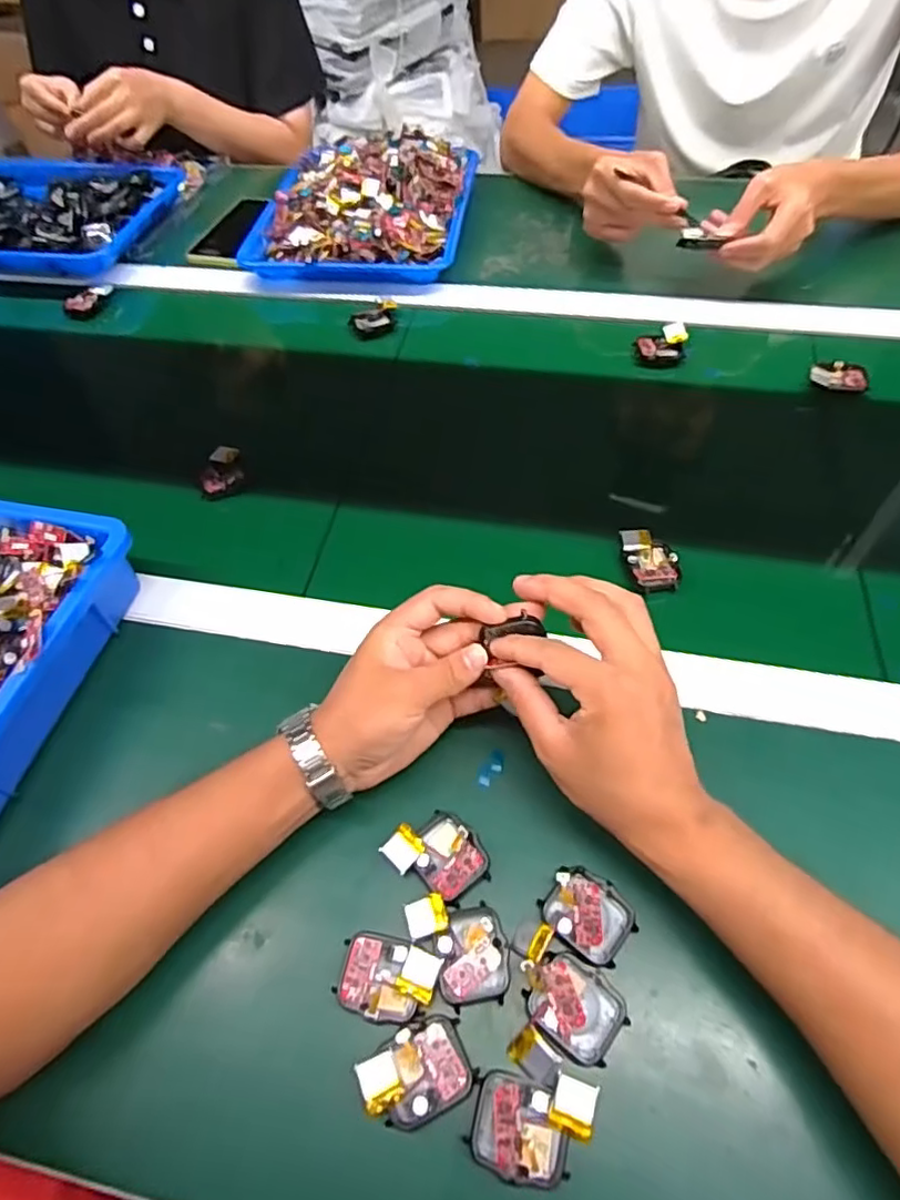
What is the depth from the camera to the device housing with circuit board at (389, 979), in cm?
34.0
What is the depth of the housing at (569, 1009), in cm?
32.9
